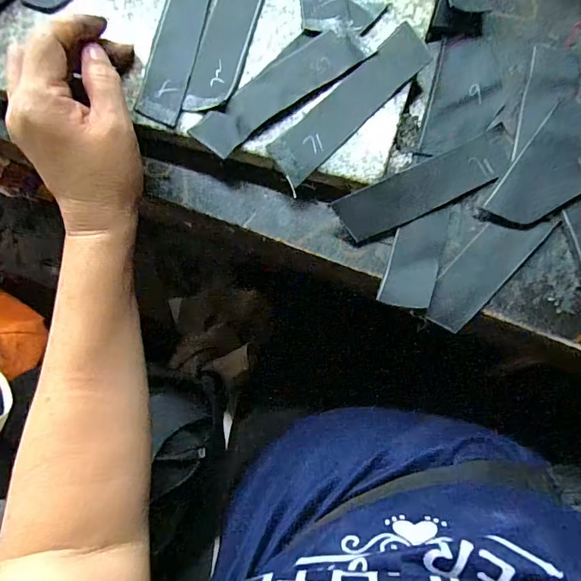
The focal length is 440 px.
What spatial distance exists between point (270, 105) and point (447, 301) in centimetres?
16.0

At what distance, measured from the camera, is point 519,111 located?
0.894 feet

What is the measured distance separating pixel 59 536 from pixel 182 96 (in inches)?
10.81

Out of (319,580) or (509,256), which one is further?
(509,256)

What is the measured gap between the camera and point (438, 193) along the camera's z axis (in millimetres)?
265

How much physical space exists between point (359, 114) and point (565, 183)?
12.7 centimetres

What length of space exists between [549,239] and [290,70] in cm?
18.8

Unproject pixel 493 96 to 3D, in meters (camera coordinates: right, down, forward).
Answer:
(0.129, -0.124, 0.278)

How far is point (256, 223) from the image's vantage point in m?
0.282

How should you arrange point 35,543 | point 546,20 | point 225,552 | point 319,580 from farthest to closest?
point 225,552 > point 546,20 > point 35,543 > point 319,580

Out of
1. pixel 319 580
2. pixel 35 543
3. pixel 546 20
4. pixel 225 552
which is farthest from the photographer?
pixel 225 552

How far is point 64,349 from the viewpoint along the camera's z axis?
0.880ft

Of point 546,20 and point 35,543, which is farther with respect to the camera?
point 546,20

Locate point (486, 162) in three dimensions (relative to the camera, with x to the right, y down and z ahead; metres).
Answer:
(0.121, -0.079, 0.268)

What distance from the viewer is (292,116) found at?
0.890ft

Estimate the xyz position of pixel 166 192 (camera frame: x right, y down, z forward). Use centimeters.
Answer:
(-8.3, -6.6, 29.3)

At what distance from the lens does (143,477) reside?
28.6cm

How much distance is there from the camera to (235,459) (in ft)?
1.535

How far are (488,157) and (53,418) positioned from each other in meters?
0.308

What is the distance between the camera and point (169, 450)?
0.392m

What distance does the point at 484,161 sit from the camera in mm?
268

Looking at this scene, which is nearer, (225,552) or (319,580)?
(319,580)

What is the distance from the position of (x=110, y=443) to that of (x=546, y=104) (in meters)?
0.342
